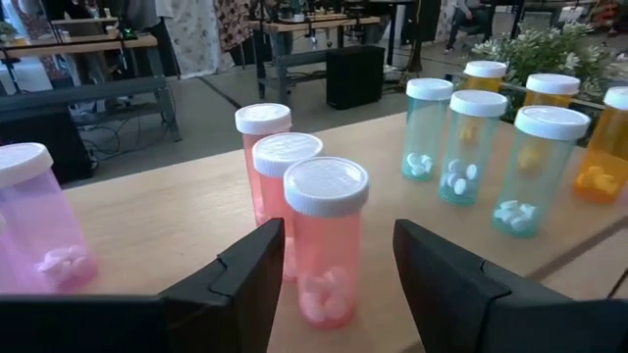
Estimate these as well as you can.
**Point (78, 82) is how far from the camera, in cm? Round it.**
277 cm

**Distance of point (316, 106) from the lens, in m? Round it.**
3.54 m

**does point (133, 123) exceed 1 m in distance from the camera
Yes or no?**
yes

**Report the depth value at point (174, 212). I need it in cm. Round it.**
19 cm

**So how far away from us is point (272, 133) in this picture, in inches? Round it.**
6 in

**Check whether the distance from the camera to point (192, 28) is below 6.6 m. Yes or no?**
yes

